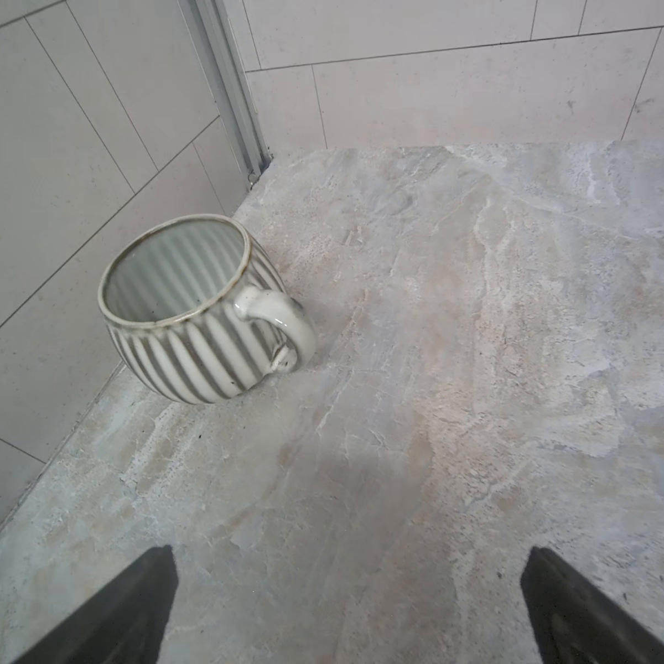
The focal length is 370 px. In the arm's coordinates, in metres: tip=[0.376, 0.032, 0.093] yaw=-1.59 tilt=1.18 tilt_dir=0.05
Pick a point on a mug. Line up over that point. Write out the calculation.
Mug: pixel (206, 323)
Spot straight below the gripper: (378, 621)
Error right in the picture ≈ -0.072 m
Error up in the picture ≈ 0.109 m
Picture right, in the arm's axes = (cos(yaw), sin(yaw)) = (cos(-1.59), sin(-1.59)) = (-0.019, -1.000)
Picture up, in the arm's axes = (-sin(yaw), cos(yaw)) = (1.000, -0.019)
Move = error right · picture right + error up · picture up = -0.072 · (-0.019, -1.000) + 0.109 · (1.000, -0.019) = (0.110, 0.070) m
Goal = tip + move = (0.376, 0.032) + (0.110, 0.070) = (0.486, 0.102) m
Distance to move = √(0.110² + 0.070²) = 0.130 m
Lined up before the move (within 0.02 m)? 0.130 ≥ 0.02, so no
